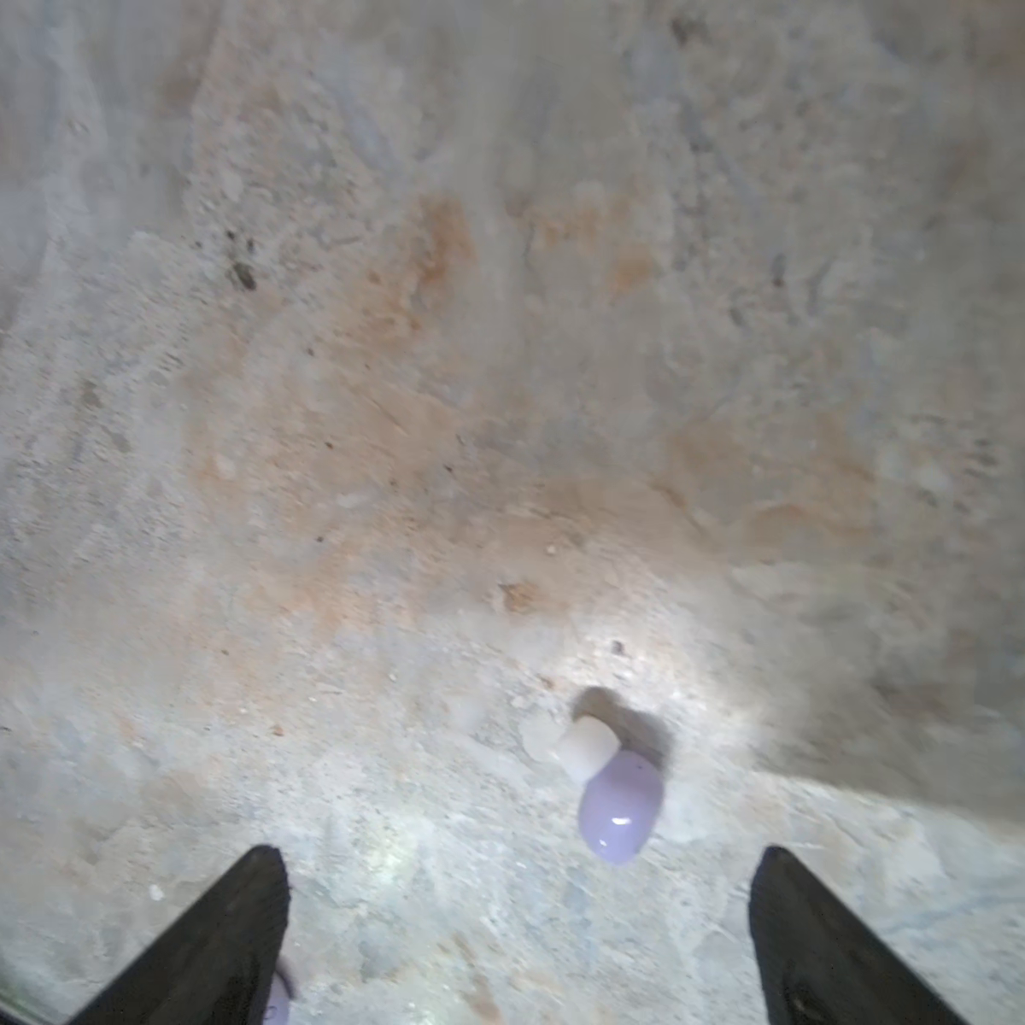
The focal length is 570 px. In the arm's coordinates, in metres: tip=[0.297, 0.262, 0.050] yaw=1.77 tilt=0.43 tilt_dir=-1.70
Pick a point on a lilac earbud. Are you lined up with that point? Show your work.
Lilac earbud: at (617, 806)
Spot straight below the gripper: (561, 754)
Gap right in the picture ≈ 0.013 m
Gap up in the picture ≈ -0.009 m
Picture right, in the arm's axes = (cos(yaw), sin(yaw)) = (cos(1.77), sin(1.77)) = (-0.198, 0.980)
Picture up, in the arm's axes = (-sin(yaw), cos(yaw)) = (-0.980, -0.198)
Move = gap right × picture right + gap up × picture up = 0.013 × (-0.198, 0.980) + (-0.009) × (-0.980, -0.198) = (0.006, 0.015) m
New position = tip + move = (0.297, 0.262) + (0.006, 0.015) = (0.303, 0.277) m
Length of the move = √(0.006² + 0.015²) = 0.016 m
Lined up (within 0.02 m)? 0.016 < 0.02, so yes
